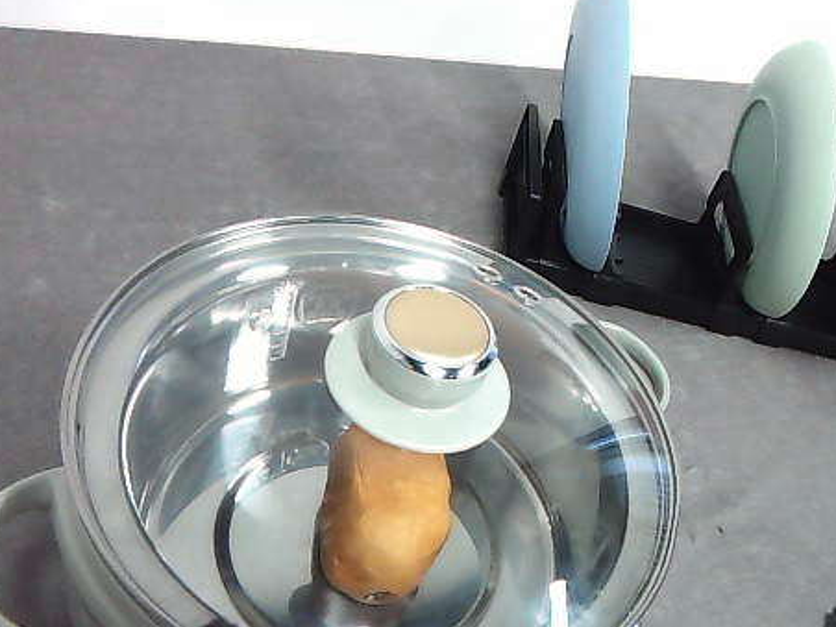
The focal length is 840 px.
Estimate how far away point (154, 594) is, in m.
0.270
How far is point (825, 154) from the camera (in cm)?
56.2
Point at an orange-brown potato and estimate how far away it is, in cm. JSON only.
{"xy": [385, 504], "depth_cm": 35.6}
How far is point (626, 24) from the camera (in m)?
0.516
